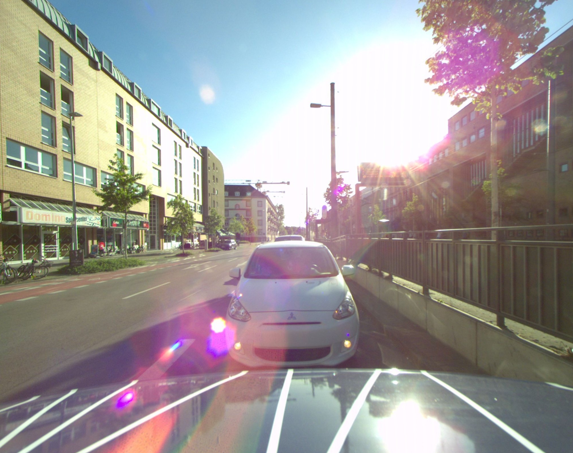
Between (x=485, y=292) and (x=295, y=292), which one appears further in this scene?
(x=295, y=292)

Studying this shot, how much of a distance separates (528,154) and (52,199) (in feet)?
161

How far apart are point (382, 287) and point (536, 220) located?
34519 millimetres

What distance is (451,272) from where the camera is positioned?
320cm

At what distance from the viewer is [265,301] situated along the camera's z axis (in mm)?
3137

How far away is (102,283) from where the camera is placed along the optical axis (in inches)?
438

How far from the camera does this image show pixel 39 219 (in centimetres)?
1772

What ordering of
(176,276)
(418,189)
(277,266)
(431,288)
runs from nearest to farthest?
(431,288) → (277,266) → (176,276) → (418,189)

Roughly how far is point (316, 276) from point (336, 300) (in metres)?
1.59

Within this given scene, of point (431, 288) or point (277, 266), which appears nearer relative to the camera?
point (431, 288)

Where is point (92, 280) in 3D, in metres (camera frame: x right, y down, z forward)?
(-9.22, 2.58, 12.37)

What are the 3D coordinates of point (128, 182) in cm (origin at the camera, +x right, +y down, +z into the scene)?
(-1089, -301, 1828)

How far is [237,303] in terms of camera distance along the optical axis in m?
3.13

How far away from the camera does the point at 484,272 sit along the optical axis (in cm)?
261

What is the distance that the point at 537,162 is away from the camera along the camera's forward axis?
32.2 meters

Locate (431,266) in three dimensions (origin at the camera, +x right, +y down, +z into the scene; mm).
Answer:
(2063, 582, 3615)

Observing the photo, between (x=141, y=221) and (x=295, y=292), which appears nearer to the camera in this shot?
(x=295, y=292)

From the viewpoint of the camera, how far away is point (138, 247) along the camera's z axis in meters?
30.2

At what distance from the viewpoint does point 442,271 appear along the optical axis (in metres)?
3.37

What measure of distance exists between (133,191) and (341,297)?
19399 mm

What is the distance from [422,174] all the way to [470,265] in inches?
2287

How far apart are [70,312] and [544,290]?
8823 millimetres

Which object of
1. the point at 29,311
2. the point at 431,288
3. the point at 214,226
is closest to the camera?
the point at 431,288
